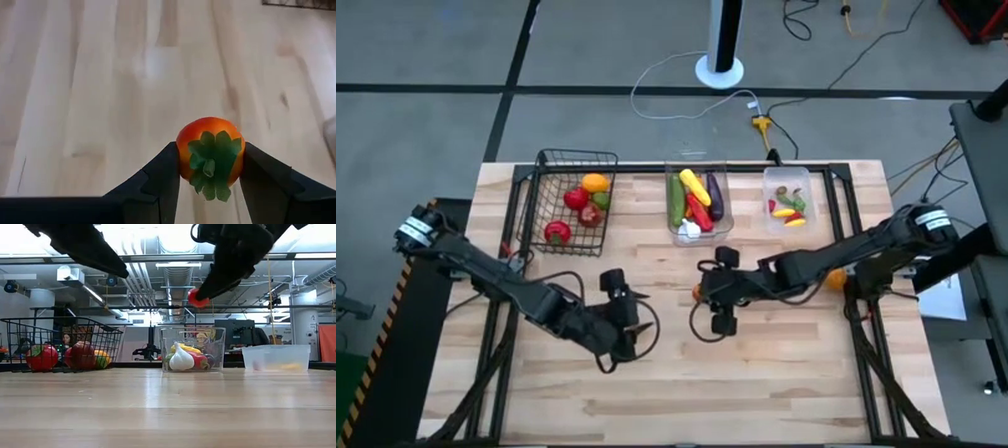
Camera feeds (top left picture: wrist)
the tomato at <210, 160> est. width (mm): 27
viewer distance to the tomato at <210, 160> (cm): 9.0
